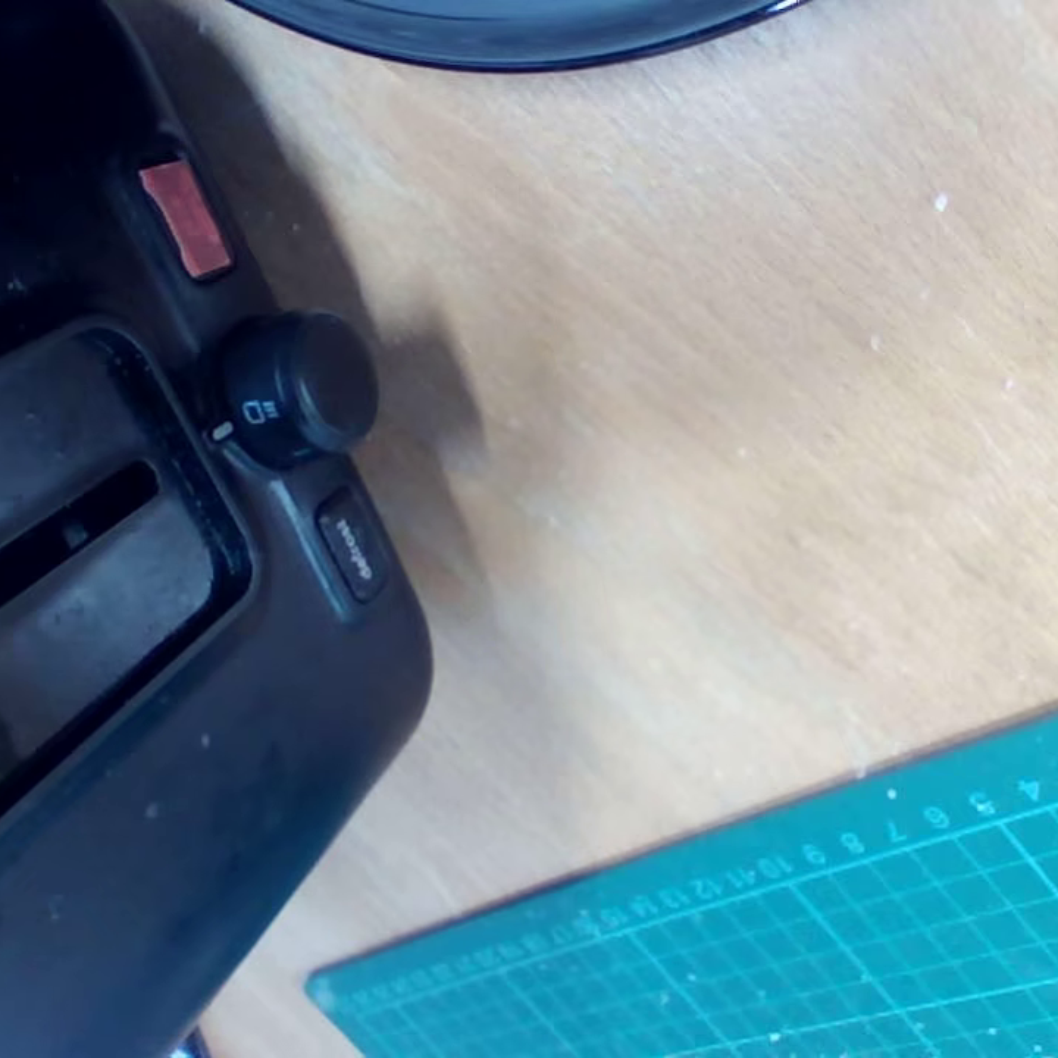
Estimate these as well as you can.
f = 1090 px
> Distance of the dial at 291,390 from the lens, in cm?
About 24.3 cm from the camera.
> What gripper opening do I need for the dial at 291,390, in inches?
I'd put it at 1.4 in.
